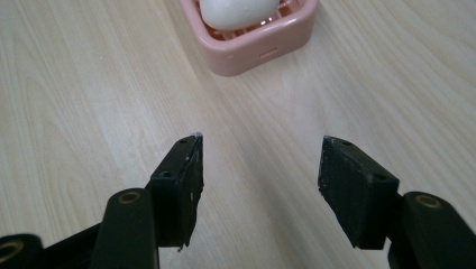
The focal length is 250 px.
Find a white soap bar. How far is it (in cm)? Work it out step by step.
Location: (228, 15)
Opposite edges: (202, 15), (268, 15)
Size in the image = 268 - 202 = 66 px
Actual size: about 4.1 cm
Distance = focal length * actual size / size in the image = 250 * 4.1 / 66 = 15.5 cm
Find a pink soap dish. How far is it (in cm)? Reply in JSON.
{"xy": [235, 50], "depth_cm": 15.3}
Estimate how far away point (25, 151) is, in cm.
18.4
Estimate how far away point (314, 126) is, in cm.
17.1
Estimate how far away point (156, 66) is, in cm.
18.9
